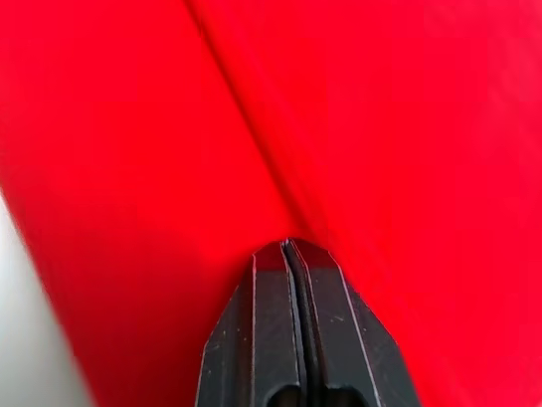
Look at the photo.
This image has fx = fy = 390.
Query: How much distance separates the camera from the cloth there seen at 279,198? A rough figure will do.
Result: approximately 0.10 m
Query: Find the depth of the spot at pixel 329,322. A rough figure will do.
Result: approximately 0.06 m
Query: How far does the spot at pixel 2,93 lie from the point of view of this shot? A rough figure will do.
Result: approximately 0.09 m
